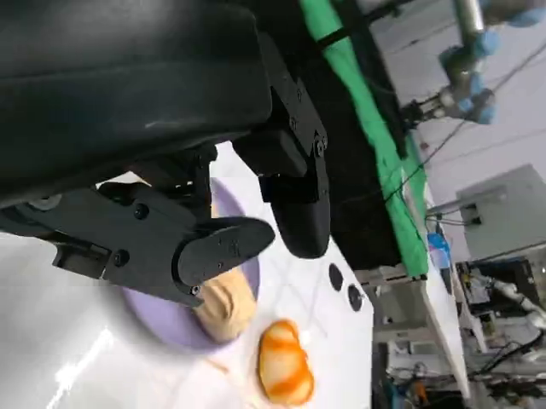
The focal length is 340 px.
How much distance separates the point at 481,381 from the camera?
1.709 meters

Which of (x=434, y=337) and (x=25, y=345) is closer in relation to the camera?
(x=25, y=345)

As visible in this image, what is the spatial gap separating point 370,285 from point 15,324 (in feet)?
3.133

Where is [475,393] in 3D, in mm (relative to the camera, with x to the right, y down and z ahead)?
(981, 933, 1643)

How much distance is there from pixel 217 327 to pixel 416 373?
2.013 metres

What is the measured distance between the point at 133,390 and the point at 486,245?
1212 mm

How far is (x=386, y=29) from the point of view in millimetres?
1675

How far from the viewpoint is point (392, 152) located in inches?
40.66

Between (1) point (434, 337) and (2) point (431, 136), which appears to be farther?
(2) point (431, 136)

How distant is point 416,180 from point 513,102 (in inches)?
30.49

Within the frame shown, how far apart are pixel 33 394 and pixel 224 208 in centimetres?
25.5

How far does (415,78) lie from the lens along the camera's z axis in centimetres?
173.0

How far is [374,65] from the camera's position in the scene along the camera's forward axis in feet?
3.644

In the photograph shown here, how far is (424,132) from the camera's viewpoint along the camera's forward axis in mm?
1703

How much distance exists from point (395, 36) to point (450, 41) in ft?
0.848

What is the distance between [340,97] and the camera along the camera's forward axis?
85.4cm

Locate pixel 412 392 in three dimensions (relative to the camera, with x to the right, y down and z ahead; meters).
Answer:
(0.748, 1.040, 1.843)

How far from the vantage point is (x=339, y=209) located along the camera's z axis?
0.983 meters

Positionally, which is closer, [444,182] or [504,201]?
[504,201]

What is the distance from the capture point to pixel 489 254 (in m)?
1.122

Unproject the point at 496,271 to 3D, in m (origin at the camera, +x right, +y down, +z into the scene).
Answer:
(1.210, 0.364, 1.834)

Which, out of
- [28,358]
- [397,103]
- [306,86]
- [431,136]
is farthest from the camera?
[431,136]

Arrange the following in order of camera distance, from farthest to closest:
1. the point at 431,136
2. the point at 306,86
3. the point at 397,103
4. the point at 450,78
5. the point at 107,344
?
the point at 431,136
the point at 397,103
the point at 450,78
the point at 306,86
the point at 107,344
